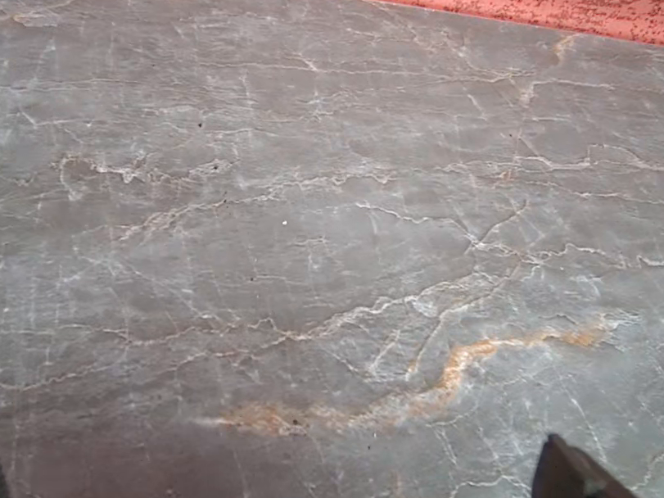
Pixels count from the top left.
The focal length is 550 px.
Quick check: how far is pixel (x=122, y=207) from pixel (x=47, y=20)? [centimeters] 15.9 centimetres
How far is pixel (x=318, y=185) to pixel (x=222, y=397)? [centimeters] 11.2 centimetres
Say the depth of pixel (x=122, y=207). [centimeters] 24.2 centimetres
